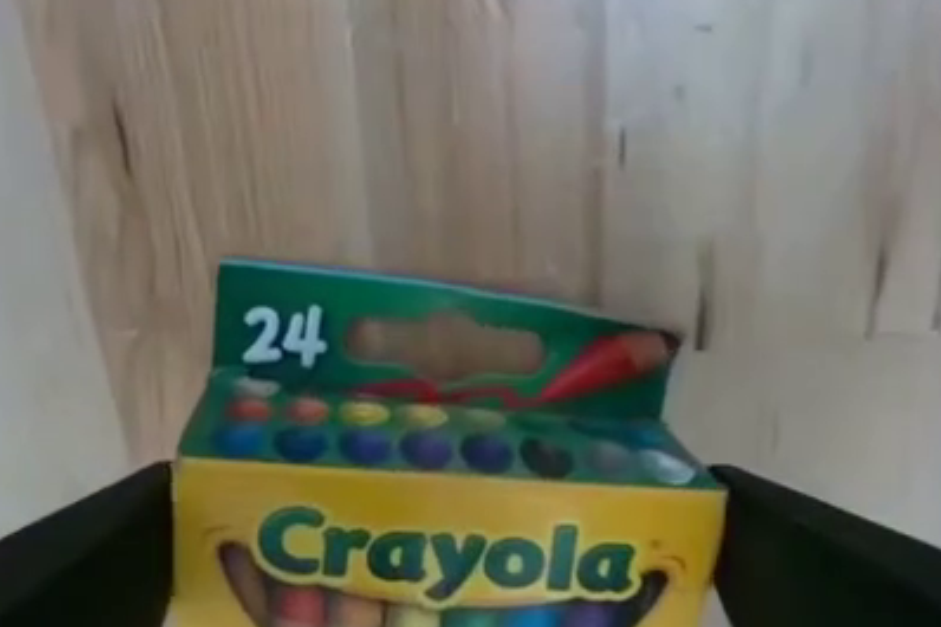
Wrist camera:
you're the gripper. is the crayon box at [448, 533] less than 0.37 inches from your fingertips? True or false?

False

